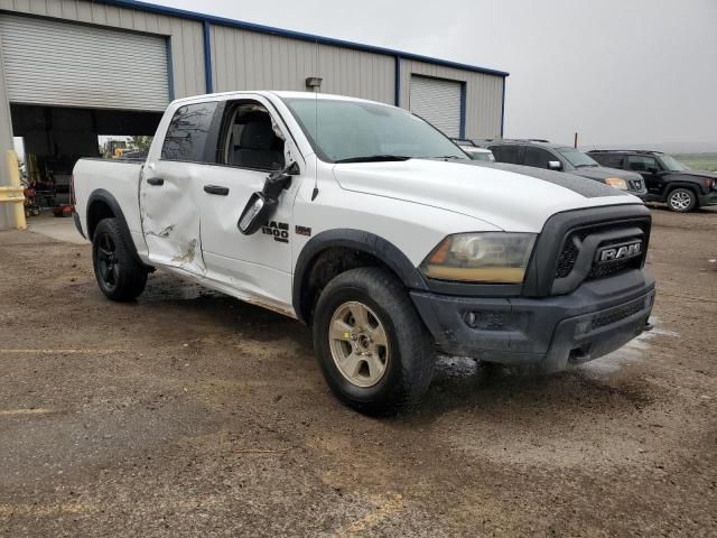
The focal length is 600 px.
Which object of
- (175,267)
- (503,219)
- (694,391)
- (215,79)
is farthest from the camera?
(215,79)

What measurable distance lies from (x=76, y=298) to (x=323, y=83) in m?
12.3

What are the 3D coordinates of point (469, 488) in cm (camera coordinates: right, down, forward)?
(51, 100, 271)

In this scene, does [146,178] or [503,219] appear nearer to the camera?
[503,219]

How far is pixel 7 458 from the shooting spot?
2.91 metres

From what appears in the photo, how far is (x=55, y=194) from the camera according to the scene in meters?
19.1

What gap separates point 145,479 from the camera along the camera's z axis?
2744 millimetres

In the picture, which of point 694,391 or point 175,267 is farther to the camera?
point 175,267

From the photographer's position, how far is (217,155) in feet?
14.6

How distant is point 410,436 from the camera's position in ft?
10.5

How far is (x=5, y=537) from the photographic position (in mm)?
2320

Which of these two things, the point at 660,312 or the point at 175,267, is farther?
the point at 660,312

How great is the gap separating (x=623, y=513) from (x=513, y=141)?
1328 centimetres

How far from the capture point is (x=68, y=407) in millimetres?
3518

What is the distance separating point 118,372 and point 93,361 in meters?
0.35

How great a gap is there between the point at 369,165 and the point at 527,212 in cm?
108

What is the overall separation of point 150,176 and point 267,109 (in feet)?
5.01

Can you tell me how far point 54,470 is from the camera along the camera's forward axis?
2820 mm

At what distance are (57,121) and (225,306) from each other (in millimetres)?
23562

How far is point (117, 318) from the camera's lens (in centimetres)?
544

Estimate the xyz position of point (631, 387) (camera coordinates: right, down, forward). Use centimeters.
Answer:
(180, 78, 393)

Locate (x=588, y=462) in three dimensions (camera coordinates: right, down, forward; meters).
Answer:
(1.15, 0.96, 2.96)

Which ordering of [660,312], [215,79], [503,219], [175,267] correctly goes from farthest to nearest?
[215,79] → [660,312] → [175,267] → [503,219]
